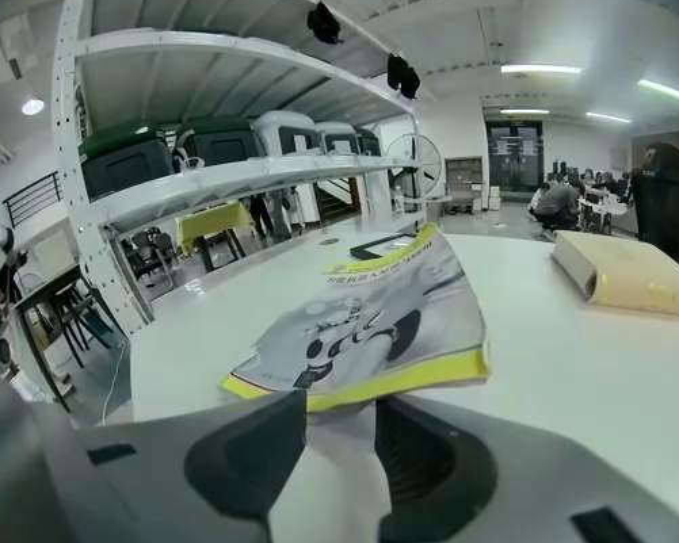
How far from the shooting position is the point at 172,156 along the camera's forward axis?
512 mm

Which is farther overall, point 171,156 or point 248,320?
point 171,156

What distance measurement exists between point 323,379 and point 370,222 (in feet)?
4.943

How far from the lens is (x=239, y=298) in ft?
1.102

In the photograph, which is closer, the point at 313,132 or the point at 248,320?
the point at 248,320

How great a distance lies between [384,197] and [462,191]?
3.375m

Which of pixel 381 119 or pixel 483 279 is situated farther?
pixel 381 119

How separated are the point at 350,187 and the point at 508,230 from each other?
135.02 inches

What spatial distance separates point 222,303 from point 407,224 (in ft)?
4.269

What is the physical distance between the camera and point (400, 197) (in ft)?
4.672

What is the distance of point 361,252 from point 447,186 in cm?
504.2

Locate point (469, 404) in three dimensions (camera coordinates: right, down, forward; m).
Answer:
(0.084, 0.084, 0.102)

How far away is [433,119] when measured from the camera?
3946 millimetres

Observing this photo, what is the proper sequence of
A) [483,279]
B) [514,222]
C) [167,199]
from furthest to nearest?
[514,222] → [167,199] → [483,279]

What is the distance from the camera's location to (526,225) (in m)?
2.843

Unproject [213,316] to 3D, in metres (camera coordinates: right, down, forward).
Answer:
(-0.203, 0.069, 0.292)

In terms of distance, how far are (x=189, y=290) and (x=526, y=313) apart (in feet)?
3.444

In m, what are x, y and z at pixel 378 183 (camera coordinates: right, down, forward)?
(0.387, -0.879, 1.949)

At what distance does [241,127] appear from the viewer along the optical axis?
627mm

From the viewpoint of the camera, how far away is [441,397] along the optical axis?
11.4 cm

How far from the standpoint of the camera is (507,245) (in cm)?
32.0

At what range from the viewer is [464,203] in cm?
424.7

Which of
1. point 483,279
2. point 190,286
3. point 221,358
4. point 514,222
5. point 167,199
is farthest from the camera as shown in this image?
point 514,222
